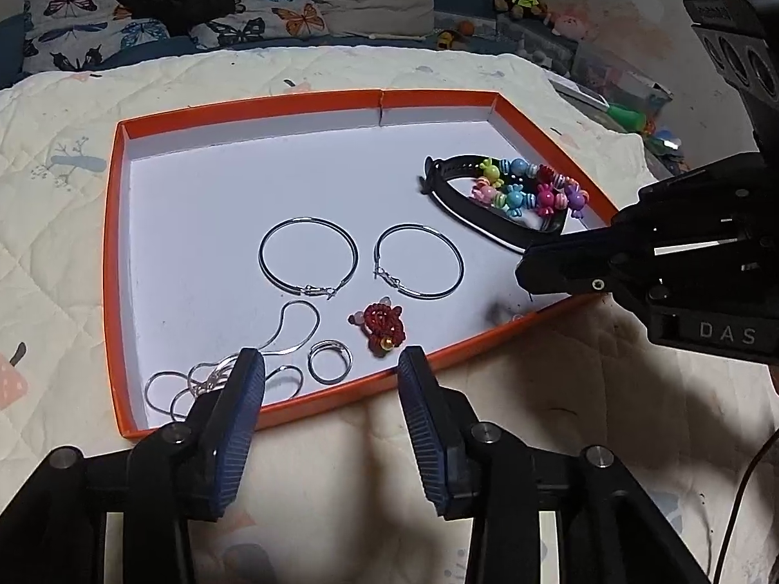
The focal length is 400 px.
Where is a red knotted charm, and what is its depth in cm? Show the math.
Pixel: (382, 326)
Opposite edges: (366, 337), (401, 314)
Apparent size = √((401 - 366)² + (337 - 314)²) = 42 px
Actual size ≈ 1.9 cm
Distance from the camera = focal length · actual size / apparent size = 400 · 1.9 / 42 = 18.1 cm
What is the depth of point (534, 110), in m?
0.38
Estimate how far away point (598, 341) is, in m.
0.19
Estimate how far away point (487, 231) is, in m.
0.23
